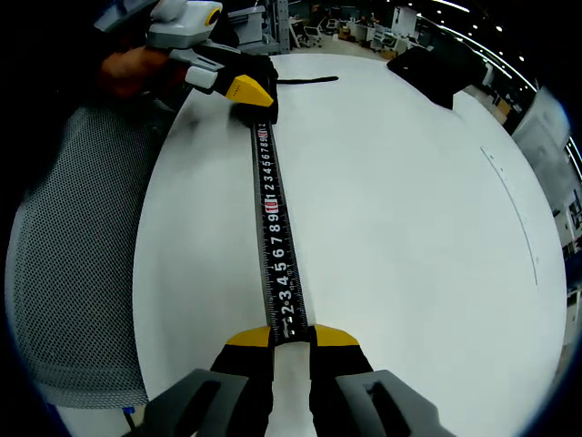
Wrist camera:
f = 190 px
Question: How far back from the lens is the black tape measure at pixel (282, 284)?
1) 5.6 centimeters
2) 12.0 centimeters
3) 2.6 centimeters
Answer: 2

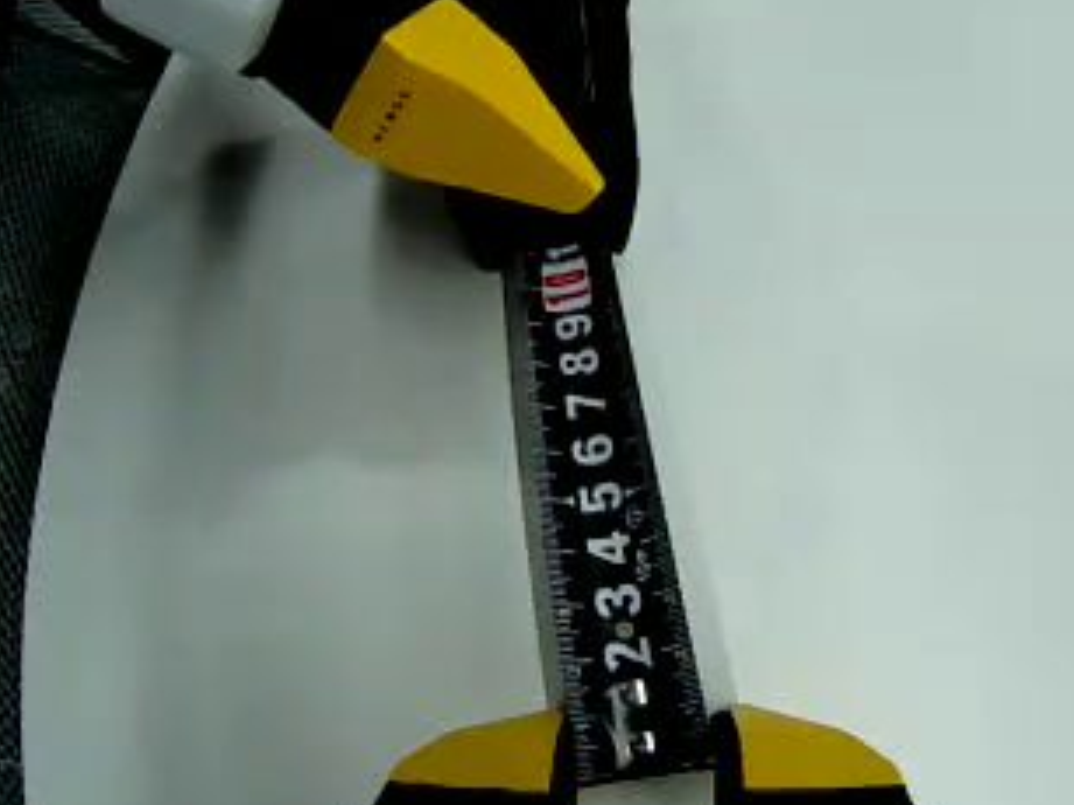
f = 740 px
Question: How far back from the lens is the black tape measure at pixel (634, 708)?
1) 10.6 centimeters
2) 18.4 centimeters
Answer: 1

